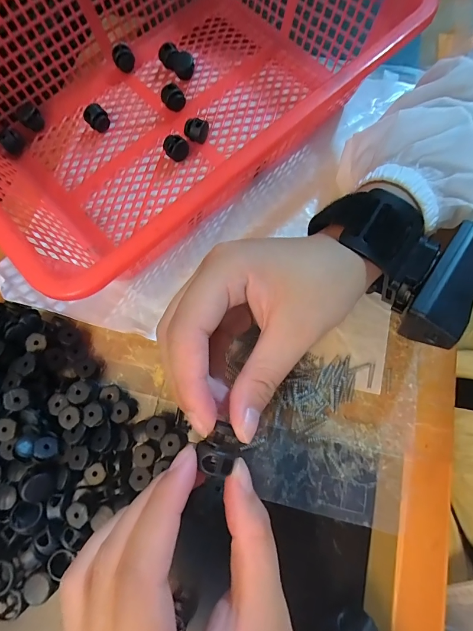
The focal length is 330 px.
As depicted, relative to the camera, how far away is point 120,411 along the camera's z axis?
0.211 metres

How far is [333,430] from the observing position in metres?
0.214

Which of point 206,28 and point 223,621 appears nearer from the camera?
point 223,621

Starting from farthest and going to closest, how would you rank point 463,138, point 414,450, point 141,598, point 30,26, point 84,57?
point 84,57, point 30,26, point 414,450, point 463,138, point 141,598

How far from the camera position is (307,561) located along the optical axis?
0.627 feet

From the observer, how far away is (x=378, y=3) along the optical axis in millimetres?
224

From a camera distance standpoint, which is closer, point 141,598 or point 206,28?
point 141,598

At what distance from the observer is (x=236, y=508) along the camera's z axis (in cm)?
13.6

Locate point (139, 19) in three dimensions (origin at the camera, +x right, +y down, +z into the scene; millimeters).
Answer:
(-82, -250, 283)

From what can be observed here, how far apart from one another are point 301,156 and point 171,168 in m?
0.103

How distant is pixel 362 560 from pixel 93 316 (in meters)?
0.224

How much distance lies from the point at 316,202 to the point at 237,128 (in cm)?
9.1

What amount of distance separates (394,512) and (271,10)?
388mm

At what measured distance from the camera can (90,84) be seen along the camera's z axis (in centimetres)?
28.4

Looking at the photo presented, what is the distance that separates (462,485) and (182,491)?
29.0cm

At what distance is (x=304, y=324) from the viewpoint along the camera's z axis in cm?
15.6

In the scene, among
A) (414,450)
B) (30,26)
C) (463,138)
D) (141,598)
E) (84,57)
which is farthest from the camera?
(84,57)

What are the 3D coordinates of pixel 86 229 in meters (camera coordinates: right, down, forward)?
(-0.113, -0.064, 0.252)

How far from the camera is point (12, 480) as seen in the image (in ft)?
0.632

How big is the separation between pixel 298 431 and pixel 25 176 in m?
0.279

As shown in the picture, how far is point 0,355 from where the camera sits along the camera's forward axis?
0.210 metres

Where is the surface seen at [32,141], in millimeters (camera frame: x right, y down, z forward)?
(-166, -141, 272)

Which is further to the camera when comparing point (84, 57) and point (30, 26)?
point (84, 57)
